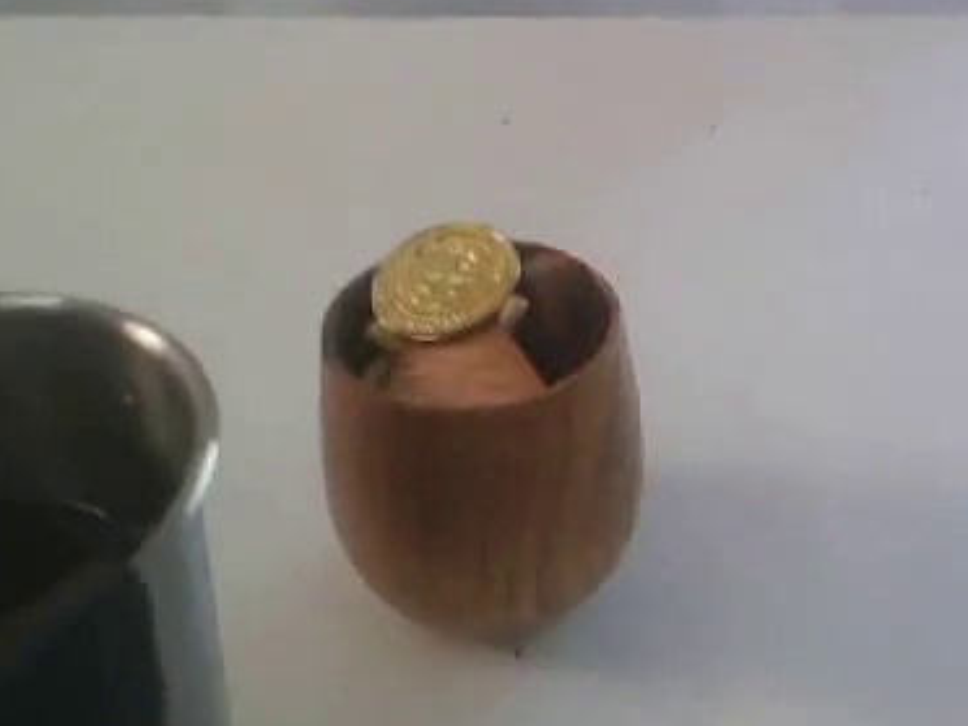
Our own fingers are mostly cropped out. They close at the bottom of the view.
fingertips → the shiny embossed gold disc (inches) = 7.1
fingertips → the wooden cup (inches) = 5.6
